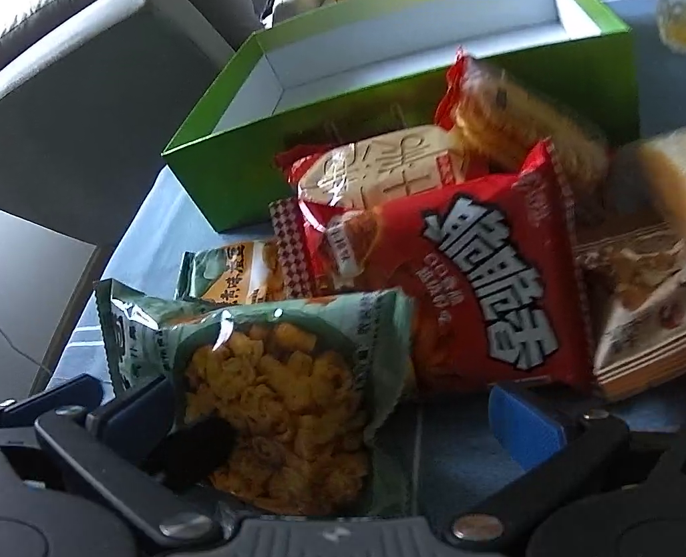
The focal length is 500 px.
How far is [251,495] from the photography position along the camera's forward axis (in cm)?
15.6

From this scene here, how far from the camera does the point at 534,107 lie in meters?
0.192

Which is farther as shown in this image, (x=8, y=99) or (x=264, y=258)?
(x=8, y=99)

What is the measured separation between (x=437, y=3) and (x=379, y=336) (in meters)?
0.345

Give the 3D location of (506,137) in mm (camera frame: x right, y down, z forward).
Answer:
(66, -56, 187)

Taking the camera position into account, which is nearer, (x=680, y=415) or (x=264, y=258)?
(x=680, y=415)

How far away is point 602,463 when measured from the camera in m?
0.071

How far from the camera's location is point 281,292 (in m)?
0.243

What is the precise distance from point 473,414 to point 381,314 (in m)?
0.062

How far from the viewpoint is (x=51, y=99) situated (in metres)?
0.537

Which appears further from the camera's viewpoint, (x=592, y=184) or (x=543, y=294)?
(x=592, y=184)

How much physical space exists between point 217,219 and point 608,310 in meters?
0.242

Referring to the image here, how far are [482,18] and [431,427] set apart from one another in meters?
0.348

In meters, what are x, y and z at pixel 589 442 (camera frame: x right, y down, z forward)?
(0.043, 0.029, 0.076)

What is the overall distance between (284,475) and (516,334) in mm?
87

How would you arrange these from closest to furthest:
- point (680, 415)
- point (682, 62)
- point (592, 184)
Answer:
point (680, 415) → point (592, 184) → point (682, 62)

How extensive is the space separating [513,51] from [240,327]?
6.82 inches

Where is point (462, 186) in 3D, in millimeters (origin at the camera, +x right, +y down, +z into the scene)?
(41, -31, 165)

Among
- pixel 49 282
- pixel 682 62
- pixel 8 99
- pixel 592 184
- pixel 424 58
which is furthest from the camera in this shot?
pixel 49 282

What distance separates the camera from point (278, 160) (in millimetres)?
261

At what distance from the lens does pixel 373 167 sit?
0.682ft

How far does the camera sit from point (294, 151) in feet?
0.837

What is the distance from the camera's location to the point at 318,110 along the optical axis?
25.1 cm
